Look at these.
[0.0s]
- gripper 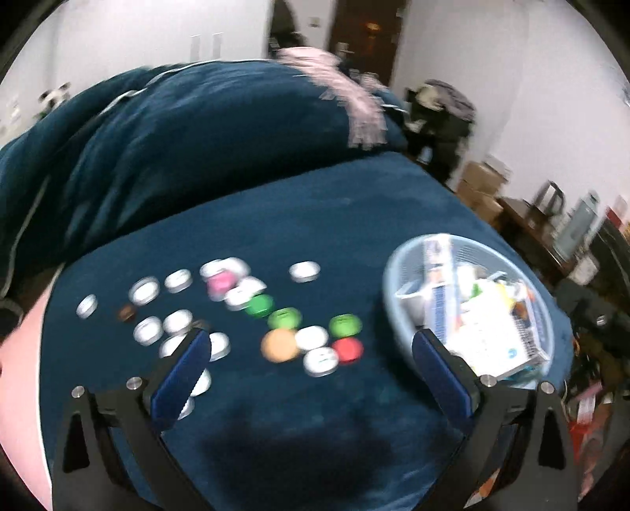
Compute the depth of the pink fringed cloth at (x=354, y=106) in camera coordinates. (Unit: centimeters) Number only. 57.3
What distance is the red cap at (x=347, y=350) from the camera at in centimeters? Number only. 25.6
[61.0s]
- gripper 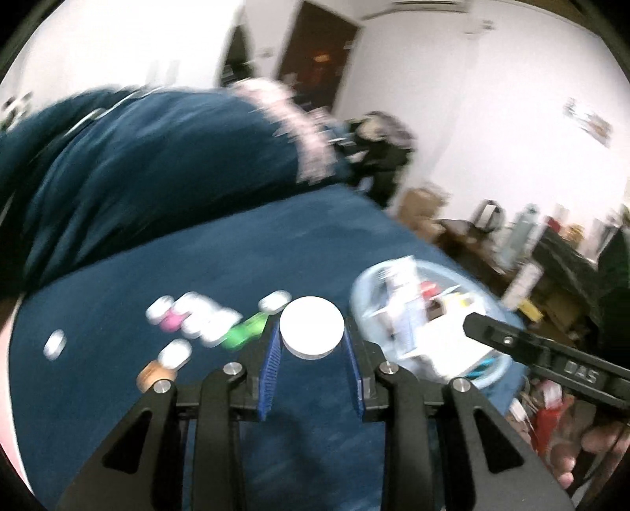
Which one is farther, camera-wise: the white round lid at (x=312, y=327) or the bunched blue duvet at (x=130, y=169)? bunched blue duvet
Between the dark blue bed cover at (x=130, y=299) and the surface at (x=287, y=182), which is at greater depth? surface at (x=287, y=182)
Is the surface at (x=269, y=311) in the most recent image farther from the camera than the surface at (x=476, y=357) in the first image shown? Yes
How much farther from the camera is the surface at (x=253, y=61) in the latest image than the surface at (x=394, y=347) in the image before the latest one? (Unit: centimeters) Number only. 124.1
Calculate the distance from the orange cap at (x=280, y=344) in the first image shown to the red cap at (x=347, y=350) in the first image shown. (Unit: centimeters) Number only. 7.5
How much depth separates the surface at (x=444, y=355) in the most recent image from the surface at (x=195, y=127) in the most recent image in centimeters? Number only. 18.1
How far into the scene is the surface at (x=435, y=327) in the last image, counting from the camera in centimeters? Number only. 24.4
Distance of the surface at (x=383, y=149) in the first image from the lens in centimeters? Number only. 73.6
